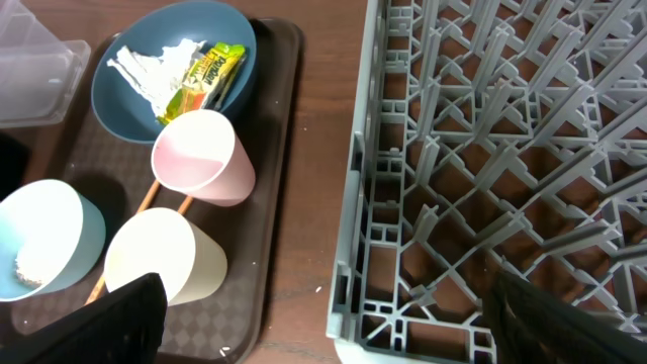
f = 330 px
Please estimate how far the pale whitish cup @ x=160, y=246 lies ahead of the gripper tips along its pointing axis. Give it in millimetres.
136 millimetres or so.

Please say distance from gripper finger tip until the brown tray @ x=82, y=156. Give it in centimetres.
Roughly 43.5 centimetres.

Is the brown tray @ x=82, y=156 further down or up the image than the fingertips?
The brown tray @ x=82, y=156 is further up in the image.

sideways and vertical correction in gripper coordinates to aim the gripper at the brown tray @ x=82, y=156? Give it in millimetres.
Go 299 millimetres left and 70 millimetres down.

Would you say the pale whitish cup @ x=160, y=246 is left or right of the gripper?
I'd say left.

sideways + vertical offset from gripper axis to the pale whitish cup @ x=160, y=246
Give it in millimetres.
It's 125 millimetres left and 80 millimetres down.

